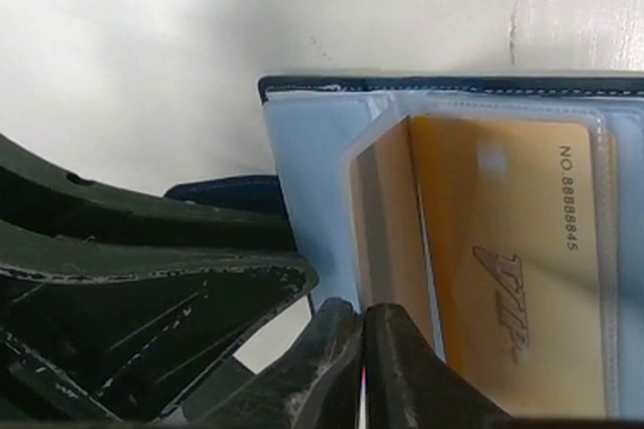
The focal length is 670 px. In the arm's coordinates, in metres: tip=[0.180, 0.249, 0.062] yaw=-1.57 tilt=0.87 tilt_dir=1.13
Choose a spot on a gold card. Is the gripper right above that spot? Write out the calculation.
Gold card: pixel (505, 188)
Going straight down, the gripper lands at: (486, 241)
Error right in the picture ≈ 0.004 m
Error up in the picture ≈ 0.017 m
Picture right, in the arm's axes = (cos(yaw), sin(yaw)) = (cos(-1.57), sin(-1.57)) = (0.001, -1.000)
Picture up, in the arm's axes = (-sin(yaw), cos(yaw)) = (1.000, 0.001)
Move = error right * picture right + error up * picture up = 0.004 * (0.001, -1.000) + 0.017 * (1.000, 0.001) = (0.017, -0.004) m
Target = tip + move = (0.180, 0.249) + (0.017, -0.004) = (0.197, 0.245) m
Length of the move = sqrt(0.017^2 + (-0.004)^2) = 0.017 m
Lined up (within 0.02 m)? 0.017 < 0.02, so yes
